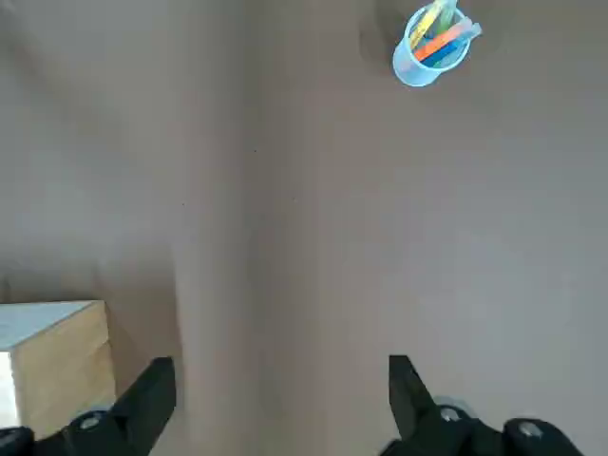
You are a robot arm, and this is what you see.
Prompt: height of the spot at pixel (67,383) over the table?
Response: 4.8 in

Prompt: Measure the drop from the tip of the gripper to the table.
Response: 19.0 in

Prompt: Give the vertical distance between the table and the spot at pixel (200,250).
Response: 0.0 in

